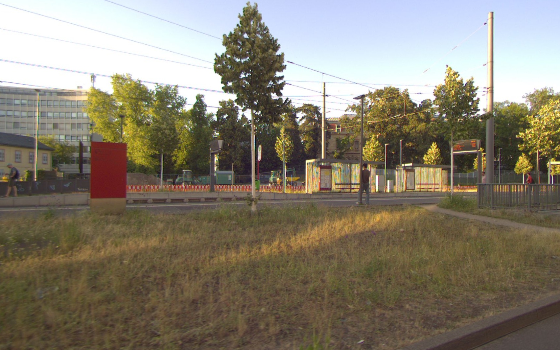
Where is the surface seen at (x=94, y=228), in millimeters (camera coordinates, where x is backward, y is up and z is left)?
(-7054, -1123, 4024)

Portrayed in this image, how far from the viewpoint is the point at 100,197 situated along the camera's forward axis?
906cm

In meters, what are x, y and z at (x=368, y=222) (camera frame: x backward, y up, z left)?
(-9.14, -1.31, -2.50)

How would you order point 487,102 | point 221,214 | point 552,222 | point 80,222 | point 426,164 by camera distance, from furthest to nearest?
point 426,164, point 487,102, point 552,222, point 221,214, point 80,222

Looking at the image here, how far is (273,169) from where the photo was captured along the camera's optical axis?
58985 millimetres

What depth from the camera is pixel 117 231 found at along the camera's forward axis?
6797 mm

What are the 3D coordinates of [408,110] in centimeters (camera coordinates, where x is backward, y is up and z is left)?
(-7319, 1399, -2923)

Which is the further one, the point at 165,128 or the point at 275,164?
the point at 275,164

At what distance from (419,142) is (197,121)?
46632mm

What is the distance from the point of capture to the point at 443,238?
7774 mm

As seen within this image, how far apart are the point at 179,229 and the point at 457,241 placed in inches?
240

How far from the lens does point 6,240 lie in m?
5.94

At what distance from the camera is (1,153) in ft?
230

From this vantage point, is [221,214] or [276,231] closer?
[276,231]

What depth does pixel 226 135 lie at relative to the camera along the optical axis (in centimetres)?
6769

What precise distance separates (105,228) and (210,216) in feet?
8.41

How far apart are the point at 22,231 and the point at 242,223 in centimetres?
460

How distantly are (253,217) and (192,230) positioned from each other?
1.92m

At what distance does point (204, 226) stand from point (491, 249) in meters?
6.08

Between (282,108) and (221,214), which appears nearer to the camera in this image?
(221,214)

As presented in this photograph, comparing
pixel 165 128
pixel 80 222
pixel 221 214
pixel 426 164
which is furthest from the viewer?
pixel 426 164

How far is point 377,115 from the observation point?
72993mm

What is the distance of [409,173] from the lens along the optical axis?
33278 millimetres
